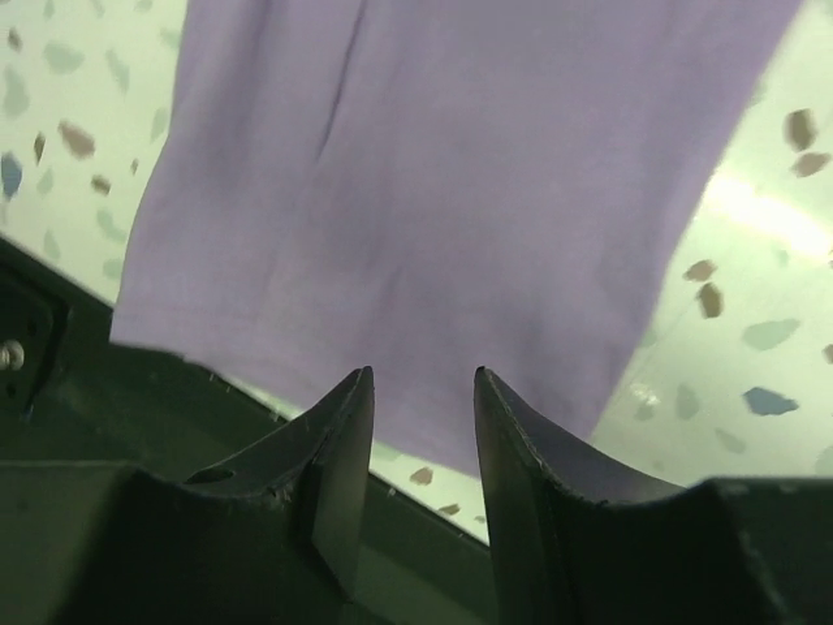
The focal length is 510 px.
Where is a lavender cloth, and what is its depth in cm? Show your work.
Location: (421, 189)
Opposite edges: (173, 118), (675, 247)
Size in the image = √((675 - 173)² + (247 - 118)²) = 518 px
True size ≈ 21.8 cm
Distance = focal length × true size / size in the image = 510 × 21.8 / 518 = 21.5 cm
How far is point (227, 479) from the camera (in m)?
0.070
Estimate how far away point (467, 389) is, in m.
0.224
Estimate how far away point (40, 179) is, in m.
0.245
